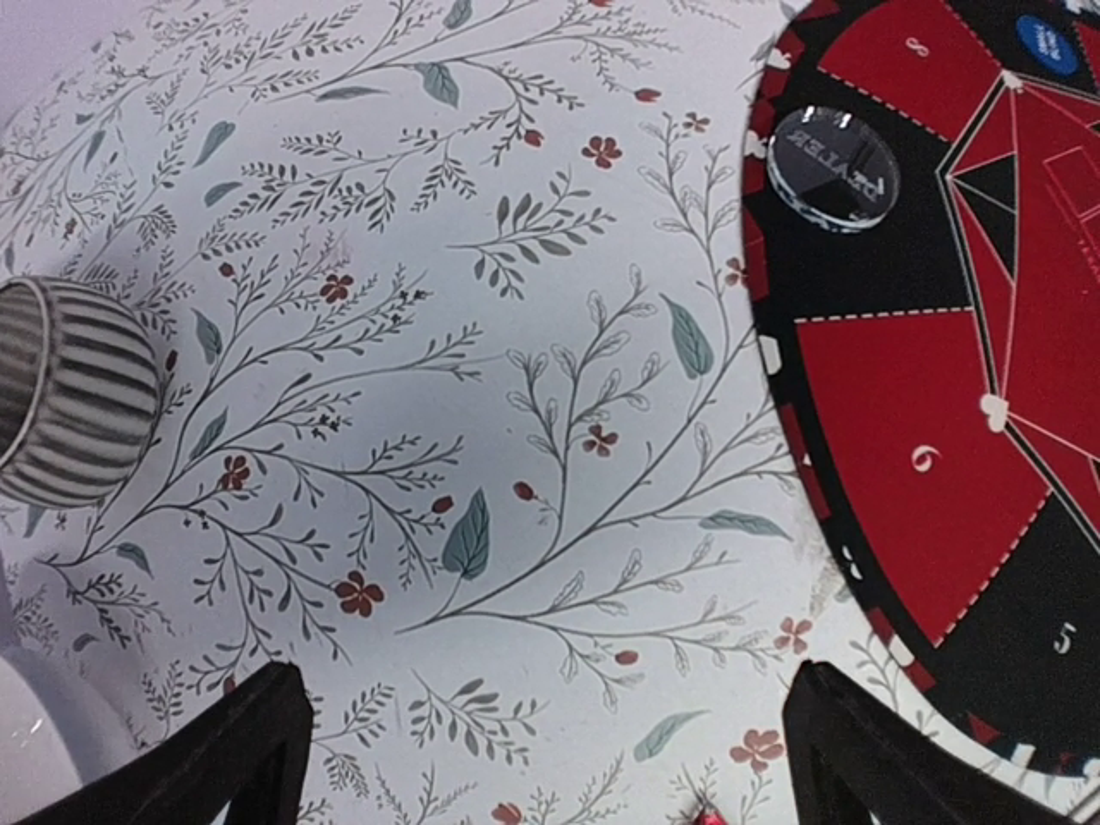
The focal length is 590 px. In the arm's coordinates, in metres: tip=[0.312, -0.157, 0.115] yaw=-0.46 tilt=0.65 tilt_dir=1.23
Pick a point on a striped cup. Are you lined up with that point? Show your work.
Striped cup: pixel (78, 368)
Where the gripper would land if lowered vertically: (575, 612)
Offset right in the picture ≈ -0.182 m
Offset up in the picture ≈ 0.081 m
Picture right, in the arm's axes = (cos(yaw), sin(yaw)) = (cos(-0.46), sin(-0.46)) = (0.896, -0.444)
Picture up, in the arm's axes = (-sin(yaw), cos(yaw)) = (0.444, 0.896)
Move = offset right * picture right + offset up * picture up = -0.182 * (0.896, -0.444) + 0.081 * (0.444, 0.896) = (-0.127, 0.153) m
New position = tip + move = (0.312, -0.157) + (-0.127, 0.153) = (0.185, -0.004) m
Length of the move = sqrt((-0.127)^2 + 0.153^2) = 0.199 m
Lined up (within 0.02 m)? 0.199 >= 0.02, so no
